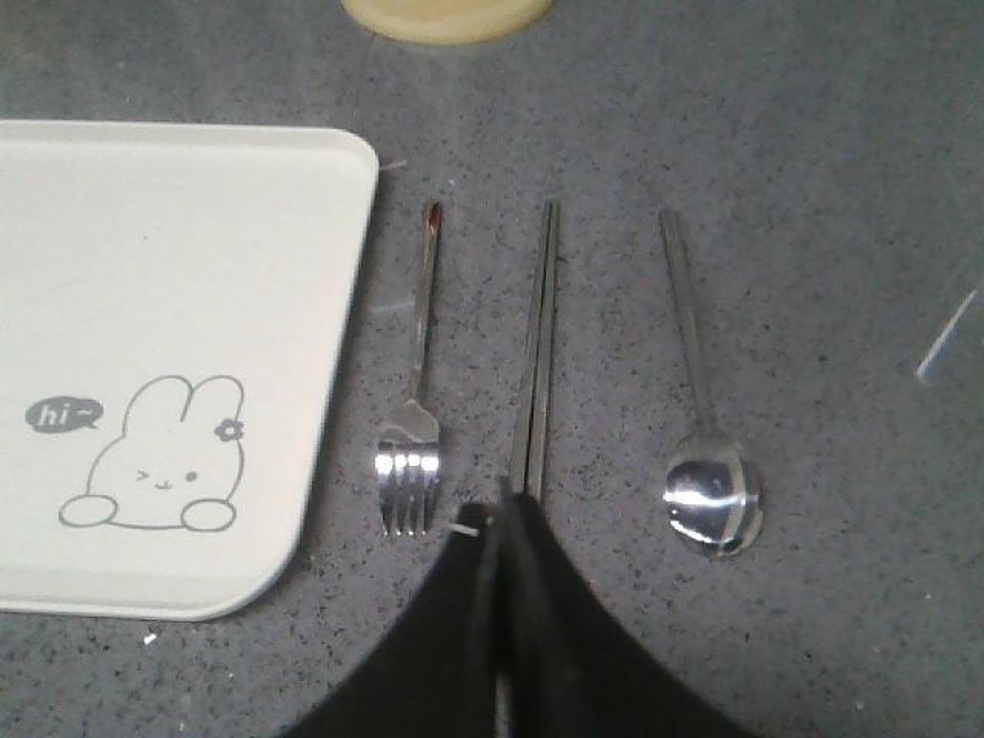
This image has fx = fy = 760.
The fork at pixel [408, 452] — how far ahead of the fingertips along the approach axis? About 17 centimeters.
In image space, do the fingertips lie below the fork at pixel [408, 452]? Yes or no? Yes.
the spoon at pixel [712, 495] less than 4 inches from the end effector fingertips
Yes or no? No.
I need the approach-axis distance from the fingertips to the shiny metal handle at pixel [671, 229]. Approximately 28 centimeters.
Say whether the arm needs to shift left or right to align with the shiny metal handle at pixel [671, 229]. That's right.
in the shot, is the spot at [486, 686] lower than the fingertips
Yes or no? Yes.
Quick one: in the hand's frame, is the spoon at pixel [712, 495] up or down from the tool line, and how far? It's 8 centimeters down.
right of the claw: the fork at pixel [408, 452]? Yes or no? No.
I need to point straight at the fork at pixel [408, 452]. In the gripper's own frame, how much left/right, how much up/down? Go 4 centimeters left and 7 centimeters down.
